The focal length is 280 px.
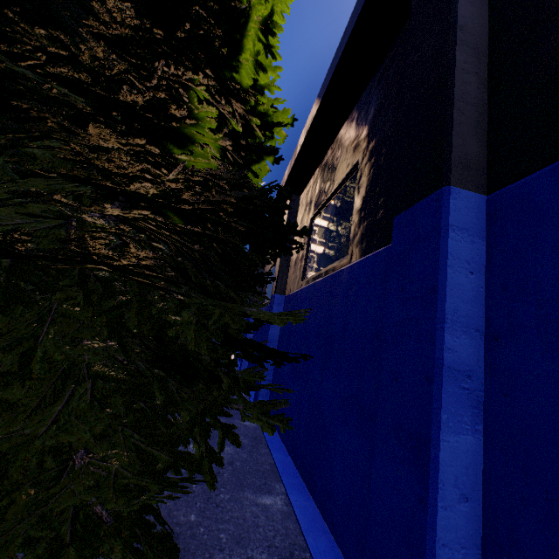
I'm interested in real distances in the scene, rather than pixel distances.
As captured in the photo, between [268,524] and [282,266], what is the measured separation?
9.39 m

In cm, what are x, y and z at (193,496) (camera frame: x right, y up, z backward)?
(-165, -416, -536)

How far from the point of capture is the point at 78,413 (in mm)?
2863

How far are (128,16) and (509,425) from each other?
612 centimetres

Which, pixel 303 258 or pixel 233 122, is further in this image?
pixel 303 258

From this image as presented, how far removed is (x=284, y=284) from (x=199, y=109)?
1047 cm

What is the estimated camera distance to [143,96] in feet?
7.84

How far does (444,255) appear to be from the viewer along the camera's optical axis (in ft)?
9.37

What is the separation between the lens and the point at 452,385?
2.61m

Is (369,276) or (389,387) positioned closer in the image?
(389,387)

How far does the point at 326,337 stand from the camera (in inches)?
270

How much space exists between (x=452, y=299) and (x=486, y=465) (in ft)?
4.92

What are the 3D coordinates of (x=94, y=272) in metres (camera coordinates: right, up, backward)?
(-2.13, 0.08, -3.23)

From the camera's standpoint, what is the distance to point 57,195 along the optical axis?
2.39 m

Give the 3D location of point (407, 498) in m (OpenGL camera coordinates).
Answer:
(1.22, -2.09, -2.67)

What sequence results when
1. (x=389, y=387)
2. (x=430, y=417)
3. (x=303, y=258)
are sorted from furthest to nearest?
(x=303, y=258) → (x=389, y=387) → (x=430, y=417)

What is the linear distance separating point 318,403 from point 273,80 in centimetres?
712

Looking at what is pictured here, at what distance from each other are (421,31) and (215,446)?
388 inches

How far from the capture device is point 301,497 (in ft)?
19.2

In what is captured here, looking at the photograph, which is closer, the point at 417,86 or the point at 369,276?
the point at 417,86

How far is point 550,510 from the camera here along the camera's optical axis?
6.57 feet

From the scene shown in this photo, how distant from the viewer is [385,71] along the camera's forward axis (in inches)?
254

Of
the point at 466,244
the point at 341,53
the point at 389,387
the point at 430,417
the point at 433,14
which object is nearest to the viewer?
the point at 430,417
